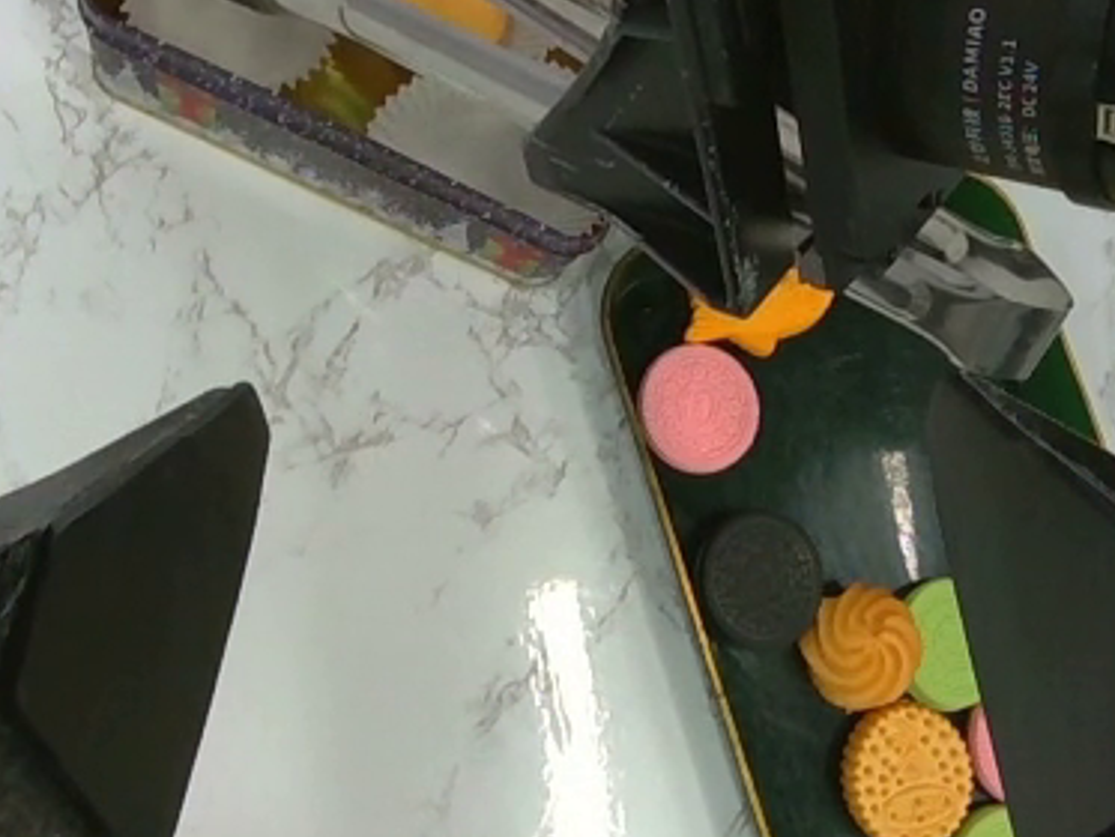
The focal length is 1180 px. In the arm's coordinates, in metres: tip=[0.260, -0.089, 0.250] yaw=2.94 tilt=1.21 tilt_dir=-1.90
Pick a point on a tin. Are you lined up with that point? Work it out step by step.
Tin: at (228, 82)
Where the gripper would land if lowered straight down: (356, 549)
Gap right in the image: about -0.052 m
Gap up in the image: about 0.128 m
Image right, in the arm's axes = (cos(yaw), sin(yaw)) = (cos(2.94), sin(2.94)) = (-0.980, 0.200)
Image up, in the arm's axes = (-sin(yaw), cos(yaw)) = (-0.200, -0.980)
Move = gap right * image right + gap up * image up = -0.052 * (-0.980, 0.200) + 0.128 * (-0.200, -0.980) = (0.025, -0.136) m
Goal = tip + move = (0.260, -0.089) + (0.025, -0.136) = (0.285, -0.225) m
Length of the move = sqrt(0.025^2 + (-0.136)^2) = 0.138 m
Lined up (within 0.02 m)? 0.138 >= 0.02, so no
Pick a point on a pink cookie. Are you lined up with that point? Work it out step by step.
Pink cookie: at (697, 405)
Where the gripper would land if lowered straight down: (356, 549)
Gap right in the image: about 0.112 m
Gap up in the image: about 0.050 m
Image right, in the arm's axes = (cos(yaw), sin(yaw)) = (cos(2.94), sin(2.94)) = (-0.980, 0.200)
Image up, in the arm's axes = (-sin(yaw), cos(yaw)) = (-0.200, -0.980)
Move = gap right * image right + gap up * image up = 0.112 * (-0.980, 0.200) + 0.050 * (-0.200, -0.980) = (-0.120, -0.027) m
Goal = tip + move = (0.260, -0.089) + (-0.120, -0.027) = (0.140, -0.116) m
Length of the move = sqrt((-0.120)^2 + (-0.027)^2) = 0.123 m
Lined up (within 0.02 m)? 0.123 >= 0.02, so no
